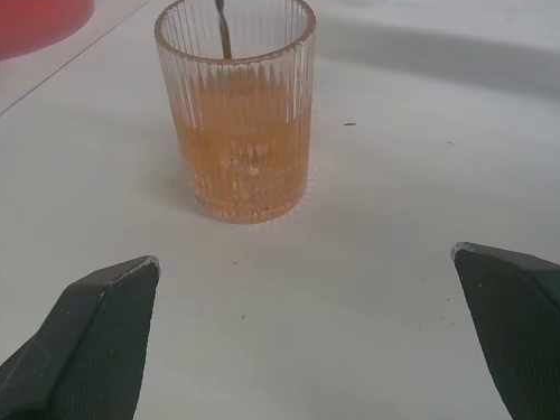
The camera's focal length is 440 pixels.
Can you tell how much farther the camera is from the spot at pixel column 220, row 73 than from the spot at pixel column 129, row 380 in cm? Answer in JSON. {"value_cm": 8.9}
Given the spot at pixel column 267, row 86 and the spot at pixel column 535, row 337, return the one farther from the camera. Answer in JSON. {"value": "spot at pixel column 267, row 86"}
What distance separates the spot at pixel column 554, row 304 from the camera in cm? Answer in JSON. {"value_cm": 6.9}
Camera-to-spot at pixel column 281, row 42 range in cm? Answer in JSON. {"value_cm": 20.8}
How far does the spot at pixel column 254, row 119 lie from the point of view of this shot in cm? Answer in JSON. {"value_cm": 18.1}
Please determine how far apart the spot at pixel column 220, row 73 and the spot at pixel column 129, row 380 are. (in cm) Answer in JSON. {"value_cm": 12.2}
